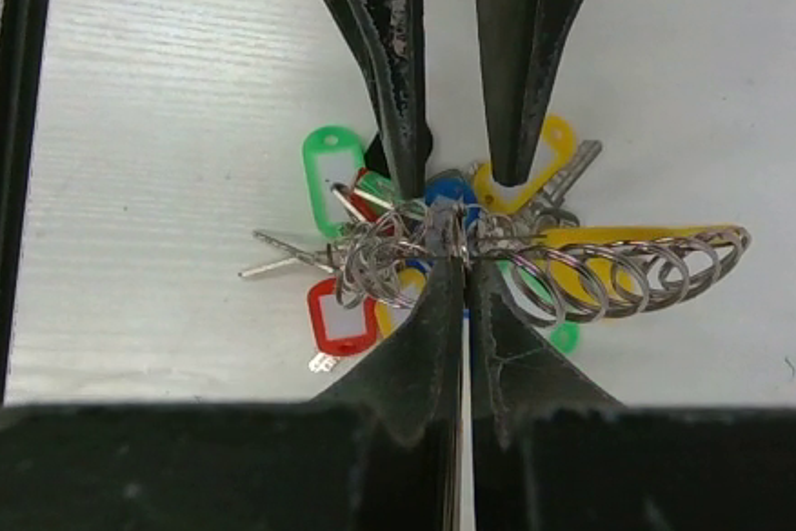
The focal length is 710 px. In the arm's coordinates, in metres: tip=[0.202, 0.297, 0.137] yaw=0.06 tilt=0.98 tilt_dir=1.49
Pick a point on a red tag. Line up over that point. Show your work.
Red tag: pixel (342, 330)
Where the gripper would land: (403, 262)
Gap right in the image ≈ -0.023 m
Gap up in the image ≈ -0.026 m
Image right, in the arm's axes = (cos(yaw), sin(yaw)) = (cos(0.06), sin(0.06)) = (0.998, 0.060)
Image up, in the arm's axes = (-sin(yaw), cos(yaw)) = (-0.060, 0.998)
Move = gap right × image right + gap up × image up = -0.023 × (0.998, 0.060) + (-0.026) × (-0.060, 0.998) = (-0.021, -0.027) m
Target = tip + move = (0.202, 0.297) + (-0.021, -0.027) = (0.181, 0.270) m
Length of the move = √((-0.021)² + (-0.027)²) = 0.034 m
Lined up already (within 0.02 m)? 0.034 ≥ 0.02, so no
